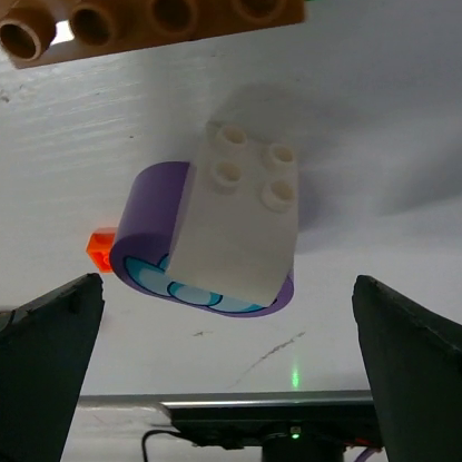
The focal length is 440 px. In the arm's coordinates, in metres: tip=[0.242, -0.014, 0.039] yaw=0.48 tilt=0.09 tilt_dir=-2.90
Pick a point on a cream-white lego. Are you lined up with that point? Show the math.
Cream-white lego: at (234, 244)
Going straight down, the gripper lands at: (234, 219)
Error right in the picture ≈ 0.004 m
Error up in the picture ≈ 0.034 m, after correcting for the viewing angle (in raw pixels, the point is below the landing spot)
Picture right, in the arm's axes = (cos(yaw), sin(yaw)) = (cos(0.48), sin(0.48)) = (0.887, 0.462)
Picture up, in the arm's axes = (-sin(yaw), cos(yaw)) = (-0.462, 0.887)
Move = error right × picture right + error up × picture up = 0.004 × (0.887, 0.462) + 0.034 × (-0.462, 0.887) = (-0.012, 0.032) m
New position = tip + move = (0.242, -0.014) + (-0.012, 0.032) = (0.230, 0.018) m
Length of the move = √((-0.012)² + 0.032²) = 0.034 m
Lined up (within 0.02 m)? 0.034 ≥ 0.02, so no
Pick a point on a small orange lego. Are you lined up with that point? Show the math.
Small orange lego: at (100, 244)
Going straight down, the gripper lands at: (234, 219)
Error right in the picture ≈ -0.056 m
Error up in the picture ≈ -0.014 m
Picture right, in the arm's axes = (cos(yaw), sin(yaw)) = (cos(0.48), sin(0.48)) = (0.887, 0.462)
Picture up, in the arm's axes = (-sin(yaw), cos(yaw)) = (-0.462, 0.887)
Move = error right × picture right + error up × picture up = -0.056 × (0.887, 0.462) + (-0.014) × (-0.462, 0.887) = (-0.043, -0.038) m
New position = tip + move = (0.242, -0.014) + (-0.043, -0.038) = (0.199, -0.052) m
Length of the move = √((-0.043)² + (-0.038)²) = 0.057 m
Lined up (within 0.02 m)? 0.057 ≥ 0.02, so no
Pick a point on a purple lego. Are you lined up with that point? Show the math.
Purple lego: at (145, 235)
Going straight down, the gripper lands at: (234, 219)
Error right in the picture ≈ -0.024 m
Error up in the picture ≈ 0.023 m, after correcting for the viewing angle (in raw pixels, the point is below the landing spot)
Picture right, in the arm's axes = (cos(yaw), sin(yaw)) = (cos(0.48), sin(0.48)) = (0.887, 0.462)
Picture up, in the arm's axes = (-sin(yaw), cos(yaw)) = (-0.462, 0.887)
Move = error right × picture right + error up × picture up = -0.024 × (0.887, 0.462) + 0.023 × (-0.462, 0.887) = (-0.032, 0.009) m
New position = tip + move = (0.242, -0.014) + (-0.032, 0.009) = (0.210, -0.005) m
Length of the move = √((-0.032)² + 0.009²) = 0.033 m
Lined up (within 0.02 m)? 0.033 ≥ 0.02, so no
